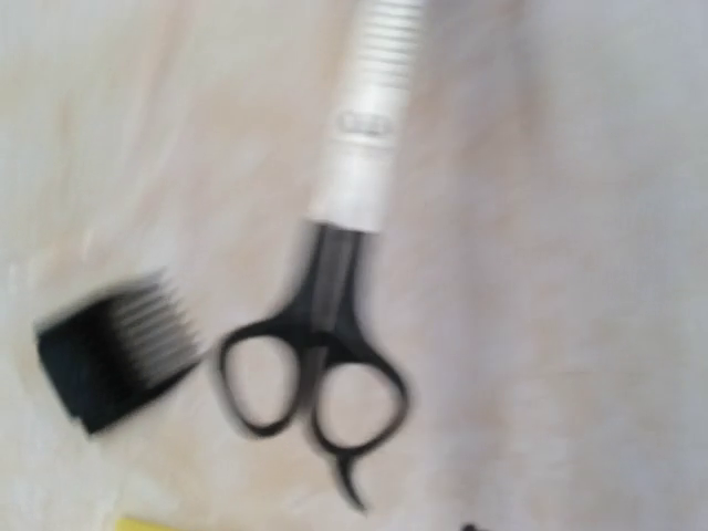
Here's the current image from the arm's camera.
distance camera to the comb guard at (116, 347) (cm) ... 22
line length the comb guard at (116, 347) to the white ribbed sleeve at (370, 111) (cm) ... 16
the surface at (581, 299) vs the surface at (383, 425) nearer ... surface at (383, 425)
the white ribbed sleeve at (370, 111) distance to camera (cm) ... 28
